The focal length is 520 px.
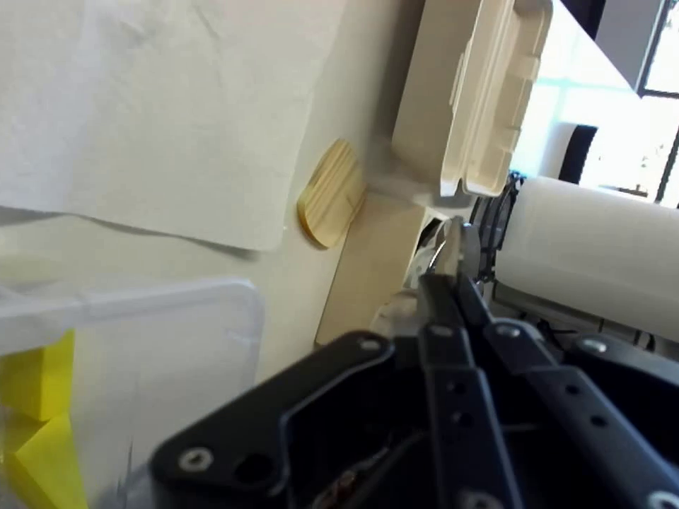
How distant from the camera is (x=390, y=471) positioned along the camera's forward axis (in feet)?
0.280

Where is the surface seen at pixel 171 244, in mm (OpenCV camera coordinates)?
(-92, -6, 285)

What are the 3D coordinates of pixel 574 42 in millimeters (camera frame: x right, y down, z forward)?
(360, -326, 791)

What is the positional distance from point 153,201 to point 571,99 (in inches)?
32.45

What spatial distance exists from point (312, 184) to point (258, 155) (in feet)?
0.198

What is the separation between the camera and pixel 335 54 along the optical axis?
0.346 m

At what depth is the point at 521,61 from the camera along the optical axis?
58.9 centimetres

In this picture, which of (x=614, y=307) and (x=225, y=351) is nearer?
(x=225, y=351)

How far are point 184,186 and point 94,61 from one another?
77mm

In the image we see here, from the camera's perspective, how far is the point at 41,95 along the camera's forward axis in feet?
0.681

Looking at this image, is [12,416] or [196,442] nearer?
[196,442]

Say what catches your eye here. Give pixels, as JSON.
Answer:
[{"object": "scooper", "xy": [457, 247]}]

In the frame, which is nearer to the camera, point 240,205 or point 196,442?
point 196,442

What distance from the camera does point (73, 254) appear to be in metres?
0.241

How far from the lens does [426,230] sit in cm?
41.2

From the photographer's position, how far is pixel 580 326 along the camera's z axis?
781mm

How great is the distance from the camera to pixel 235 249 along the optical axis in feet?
1.073

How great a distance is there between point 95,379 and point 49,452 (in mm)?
53
